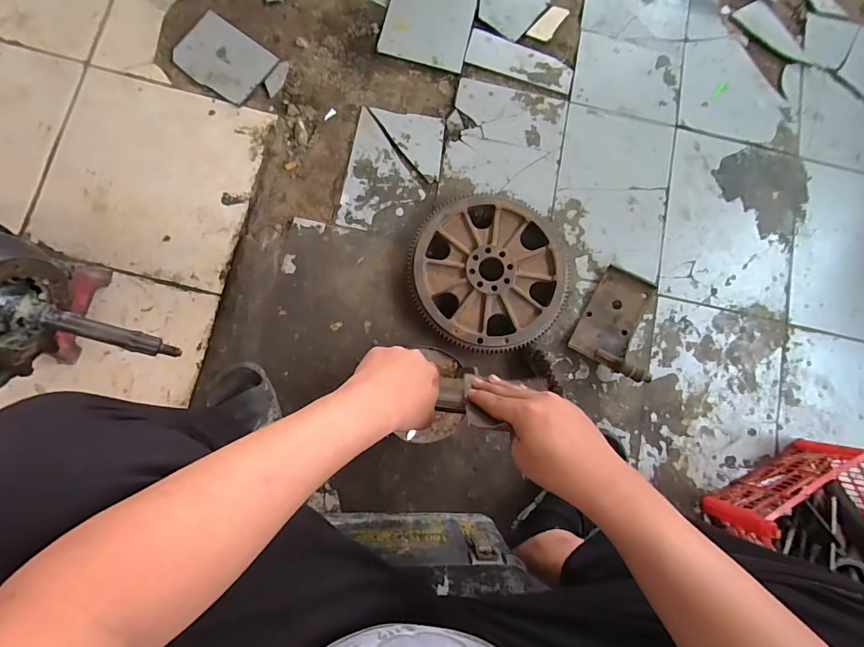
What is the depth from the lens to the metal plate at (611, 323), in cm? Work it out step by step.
Edge pixels: (649, 282), (607, 367)
Actual span across the line of sight: about 19.6 cm
Span in the image = sqrt((649 - 607)^2 + (367 - 282)^2) = 95 px
Focal length: about 410 px
Depth = focal length * actual span / span in the image = 410 * 19.6 / 95 = 84.6 cm
